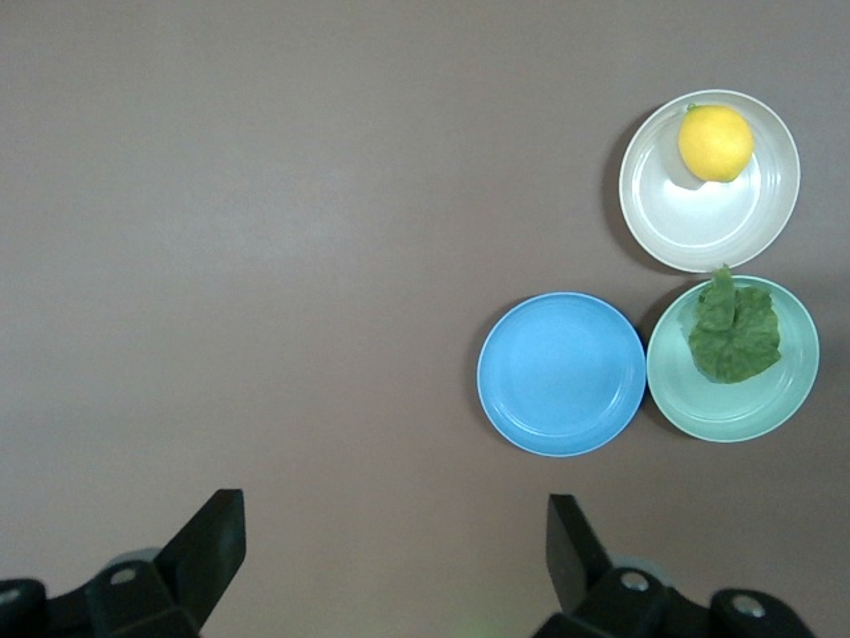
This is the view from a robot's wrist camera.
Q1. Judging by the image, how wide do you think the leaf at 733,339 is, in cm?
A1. 11.4 centimeters

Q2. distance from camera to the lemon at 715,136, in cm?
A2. 52.5 centimeters

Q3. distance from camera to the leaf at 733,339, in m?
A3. 0.596 meters

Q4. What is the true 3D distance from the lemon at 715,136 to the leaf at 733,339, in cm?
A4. 23.1 centimeters

